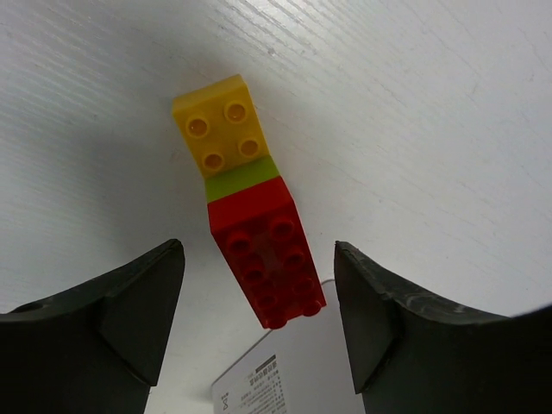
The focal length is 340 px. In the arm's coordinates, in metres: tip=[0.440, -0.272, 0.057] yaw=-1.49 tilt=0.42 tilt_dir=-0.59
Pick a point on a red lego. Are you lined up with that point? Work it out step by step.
Red lego: pixel (255, 223)
Spot straight below the gripper: (257, 248)
Gap right in the image ~ -0.004 m
Gap up in the image ~ 0.024 m
Image right, in the arm's axes = (cos(yaw), sin(yaw)) = (cos(-1.49), sin(-1.49)) = (0.081, -0.997)
Image up, in the arm's axes = (-sin(yaw), cos(yaw)) = (0.997, 0.081)
Move = gap right * image right + gap up * image up = -0.004 * (0.081, -0.997) + 0.024 * (0.997, 0.081) = (0.024, 0.006) m
Goal = tip + move = (0.440, -0.272) + (0.024, 0.006) = (0.464, -0.266) m
Length of the move = sqrt(0.024**2 + 0.006**2) = 0.025 m
Lined up (within 0.02 m)? 0.025 >= 0.02, so no
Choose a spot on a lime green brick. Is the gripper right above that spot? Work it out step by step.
Lime green brick: pixel (257, 172)
Spot straight below the gripper: (257, 248)
Gap right in the image ~ 0.004 m
Gap up in the image ~ 0.032 m
Image right, in the arm's axes = (cos(yaw), sin(yaw)) = (cos(-1.49), sin(-1.49)) = (0.081, -0.997)
Image up, in the arm's axes = (-sin(yaw), cos(yaw)) = (0.997, 0.081)
Move = gap right * image right + gap up * image up = 0.004 * (0.081, -0.997) + 0.032 * (0.997, 0.081) = (0.032, -0.001) m
Goal = tip + move = (0.440, -0.272) + (0.032, -0.001) = (0.472, -0.273) m
Length of the move = sqrt(0.032**2 + (-0.001)**2) = 0.032 m
Lined up (within 0.02 m)? 0.032 >= 0.02, so no
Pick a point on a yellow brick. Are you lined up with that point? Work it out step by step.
Yellow brick: pixel (216, 116)
Spot straight below the gripper: (257, 248)
Gap right in the image ~ -0.011 m
Gap up in the image ~ 0.053 m
Image right, in the arm's axes = (cos(yaw), sin(yaw)) = (cos(-1.49), sin(-1.49)) = (0.081, -0.997)
Image up, in the arm's axes = (-sin(yaw), cos(yaw)) = (0.997, 0.081)
Move = gap right * image right + gap up * image up = -0.011 * (0.081, -0.997) + 0.053 * (0.997, 0.081) = (0.052, 0.015) m
Goal = tip + move = (0.440, -0.272) + (0.052, 0.015) = (0.492, -0.257) m
Length of the move = sqrt(0.052**2 + 0.015**2) = 0.054 m
Lined up (within 0.02 m)? 0.054 >= 0.02, so no
